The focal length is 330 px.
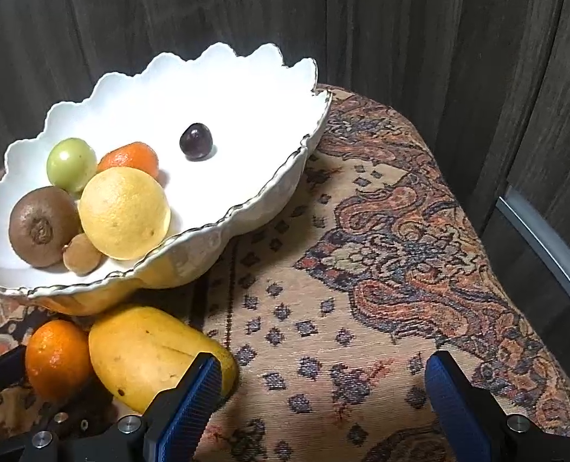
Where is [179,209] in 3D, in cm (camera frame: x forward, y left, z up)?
(22.7, 7.4, 1.6)

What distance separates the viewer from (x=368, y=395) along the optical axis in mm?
132

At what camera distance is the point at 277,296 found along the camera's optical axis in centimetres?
17.5

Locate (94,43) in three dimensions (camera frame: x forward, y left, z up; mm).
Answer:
(399, 303, 299)

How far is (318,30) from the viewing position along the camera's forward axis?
19.74 inches

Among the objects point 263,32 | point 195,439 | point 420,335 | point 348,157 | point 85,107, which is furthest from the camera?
point 263,32

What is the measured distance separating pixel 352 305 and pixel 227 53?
0.259 m

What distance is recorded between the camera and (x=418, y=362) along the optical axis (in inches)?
5.45

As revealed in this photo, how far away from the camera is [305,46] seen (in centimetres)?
51.8

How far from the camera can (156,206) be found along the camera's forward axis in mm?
178

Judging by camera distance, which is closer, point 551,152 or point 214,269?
point 214,269

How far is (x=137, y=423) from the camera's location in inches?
2.79

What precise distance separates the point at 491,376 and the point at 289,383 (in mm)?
99

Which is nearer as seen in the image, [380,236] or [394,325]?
[394,325]

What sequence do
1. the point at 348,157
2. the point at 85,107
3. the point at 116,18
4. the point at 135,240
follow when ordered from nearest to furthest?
1. the point at 135,240
2. the point at 348,157
3. the point at 85,107
4. the point at 116,18

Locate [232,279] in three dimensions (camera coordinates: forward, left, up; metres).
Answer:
(0.186, 0.030, -0.027)

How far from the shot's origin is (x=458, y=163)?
14.02 inches

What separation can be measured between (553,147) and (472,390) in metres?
0.261

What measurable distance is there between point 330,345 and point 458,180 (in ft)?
1.019

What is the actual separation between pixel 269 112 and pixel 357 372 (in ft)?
0.644

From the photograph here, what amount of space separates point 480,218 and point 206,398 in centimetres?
36.3

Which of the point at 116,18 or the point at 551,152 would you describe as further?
the point at 116,18

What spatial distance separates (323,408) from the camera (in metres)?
0.130
